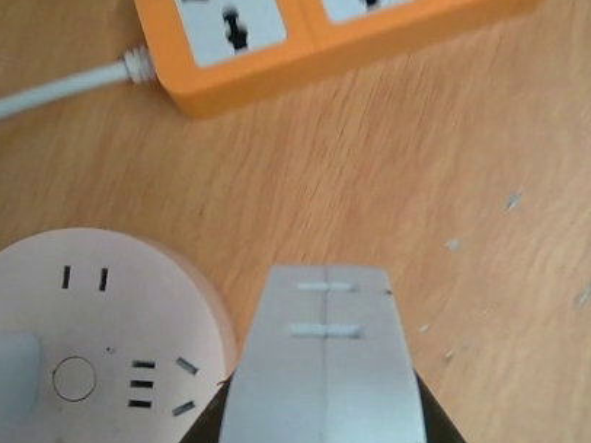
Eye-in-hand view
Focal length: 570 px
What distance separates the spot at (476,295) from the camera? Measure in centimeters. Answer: 22 centimeters
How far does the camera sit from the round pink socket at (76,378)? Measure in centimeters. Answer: 19 centimeters
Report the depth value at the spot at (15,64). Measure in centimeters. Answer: 23 centimeters
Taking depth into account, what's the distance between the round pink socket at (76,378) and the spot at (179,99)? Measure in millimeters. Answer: 100 millimeters
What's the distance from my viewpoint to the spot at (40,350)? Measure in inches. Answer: 8 inches
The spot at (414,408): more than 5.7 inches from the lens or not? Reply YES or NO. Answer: NO
